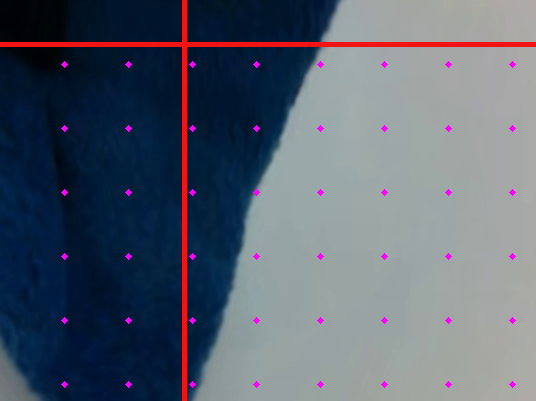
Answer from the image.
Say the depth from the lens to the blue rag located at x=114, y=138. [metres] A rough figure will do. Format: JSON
{"estimate_m": 0.12}
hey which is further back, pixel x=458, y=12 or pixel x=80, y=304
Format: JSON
{"estimate": "pixel x=458, y=12"}
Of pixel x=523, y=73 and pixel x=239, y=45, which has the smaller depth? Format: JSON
{"estimate": "pixel x=239, y=45"}
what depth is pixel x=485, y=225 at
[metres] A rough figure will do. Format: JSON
{"estimate_m": 0.14}
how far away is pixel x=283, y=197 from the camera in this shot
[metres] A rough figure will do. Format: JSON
{"estimate_m": 0.14}
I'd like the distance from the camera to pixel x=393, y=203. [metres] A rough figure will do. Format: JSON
{"estimate_m": 0.14}
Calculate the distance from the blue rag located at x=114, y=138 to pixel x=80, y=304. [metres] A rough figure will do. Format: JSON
{"estimate_m": 0.03}
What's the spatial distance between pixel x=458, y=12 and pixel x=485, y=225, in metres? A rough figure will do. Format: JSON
{"estimate_m": 0.05}
